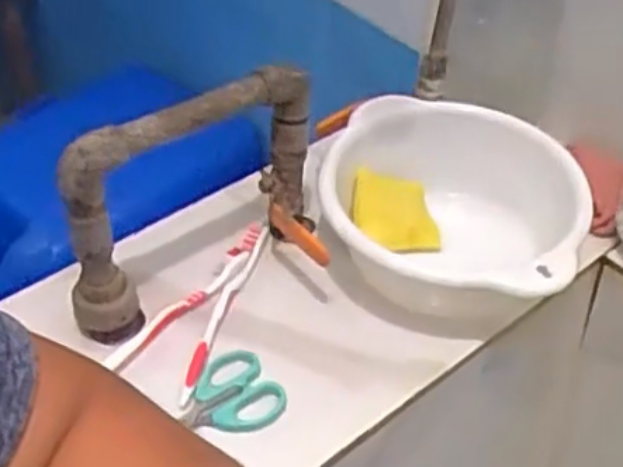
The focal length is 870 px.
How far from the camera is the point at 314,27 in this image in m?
1.180

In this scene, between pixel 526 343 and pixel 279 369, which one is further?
pixel 526 343

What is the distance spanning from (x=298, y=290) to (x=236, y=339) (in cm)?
7.2

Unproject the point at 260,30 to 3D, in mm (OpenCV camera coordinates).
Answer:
(-76, -304, 1309)

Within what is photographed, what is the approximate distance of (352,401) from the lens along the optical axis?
24.17 inches

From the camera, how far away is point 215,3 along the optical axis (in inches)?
53.52

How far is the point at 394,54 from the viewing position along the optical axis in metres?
1.061

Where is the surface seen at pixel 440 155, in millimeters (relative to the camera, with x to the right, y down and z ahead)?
(117, -70, 784)

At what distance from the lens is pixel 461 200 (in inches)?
31.08

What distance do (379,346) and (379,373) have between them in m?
0.033

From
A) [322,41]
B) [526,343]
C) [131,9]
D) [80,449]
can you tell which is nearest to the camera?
[80,449]

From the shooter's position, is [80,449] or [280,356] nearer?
[80,449]

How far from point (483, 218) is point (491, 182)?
0.034m

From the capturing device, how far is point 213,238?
2.469 ft

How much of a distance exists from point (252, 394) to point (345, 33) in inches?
24.85

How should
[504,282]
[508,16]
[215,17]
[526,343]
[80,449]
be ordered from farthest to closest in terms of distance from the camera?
[215,17] → [508,16] → [526,343] → [504,282] → [80,449]

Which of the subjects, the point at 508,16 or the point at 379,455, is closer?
the point at 379,455

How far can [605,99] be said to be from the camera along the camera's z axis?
2.705ft

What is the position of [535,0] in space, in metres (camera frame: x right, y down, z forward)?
(0.195, -0.203, 0.753)

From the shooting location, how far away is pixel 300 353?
0.660 meters

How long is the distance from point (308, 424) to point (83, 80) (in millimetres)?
1292

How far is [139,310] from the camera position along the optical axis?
0.685 meters

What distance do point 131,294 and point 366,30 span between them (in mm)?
550
